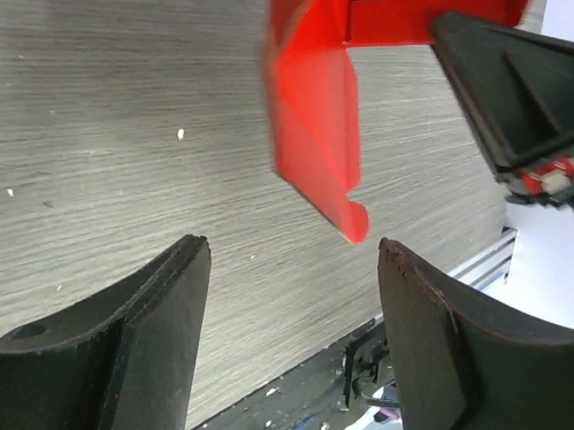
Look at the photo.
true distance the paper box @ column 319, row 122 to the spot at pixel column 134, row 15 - 10.9 centimeters
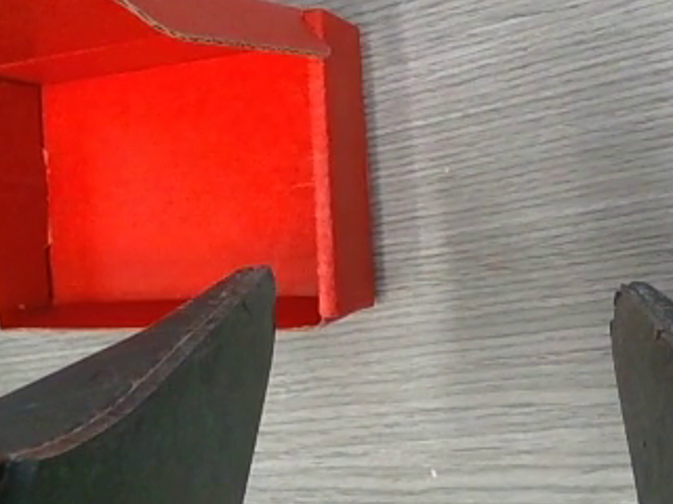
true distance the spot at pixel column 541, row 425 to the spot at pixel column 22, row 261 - 17.7 centimeters
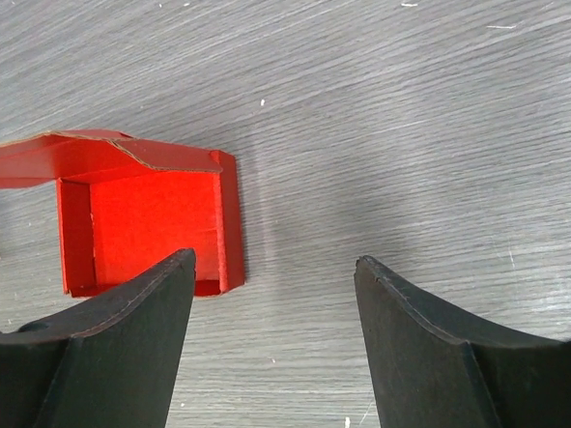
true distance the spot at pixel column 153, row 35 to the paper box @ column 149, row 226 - 13.3 centimeters
